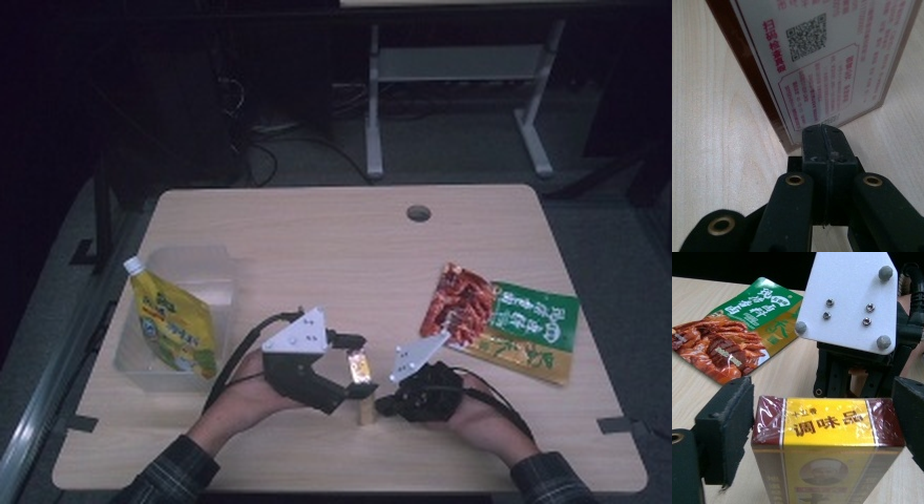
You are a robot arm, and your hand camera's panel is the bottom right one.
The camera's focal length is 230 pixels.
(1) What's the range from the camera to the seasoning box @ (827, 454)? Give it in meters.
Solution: 0.079 meters, roughly.
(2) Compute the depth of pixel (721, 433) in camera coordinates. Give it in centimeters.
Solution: It's 6.5 centimeters away.
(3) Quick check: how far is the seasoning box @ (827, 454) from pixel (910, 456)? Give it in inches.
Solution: 6.6 inches
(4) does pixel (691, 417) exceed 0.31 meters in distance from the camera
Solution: no
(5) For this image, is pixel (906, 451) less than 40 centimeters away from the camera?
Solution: yes
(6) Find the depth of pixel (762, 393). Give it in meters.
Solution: It's roughly 0.263 meters from the lens.
